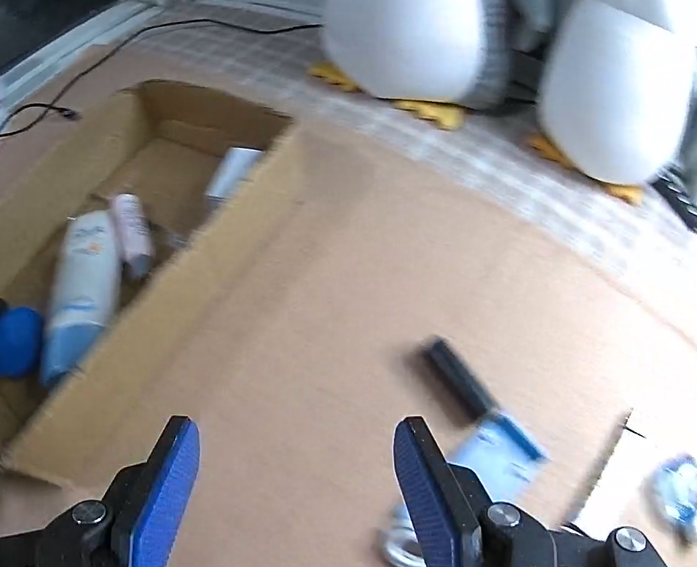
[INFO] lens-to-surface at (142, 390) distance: 23 centimetres
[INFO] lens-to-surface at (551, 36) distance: 29 centimetres
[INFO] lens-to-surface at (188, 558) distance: 19 centimetres
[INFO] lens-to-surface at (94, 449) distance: 20 centimetres
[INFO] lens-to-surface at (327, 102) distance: 38 centimetres
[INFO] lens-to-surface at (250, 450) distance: 22 centimetres
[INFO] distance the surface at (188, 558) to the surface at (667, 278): 37 centimetres
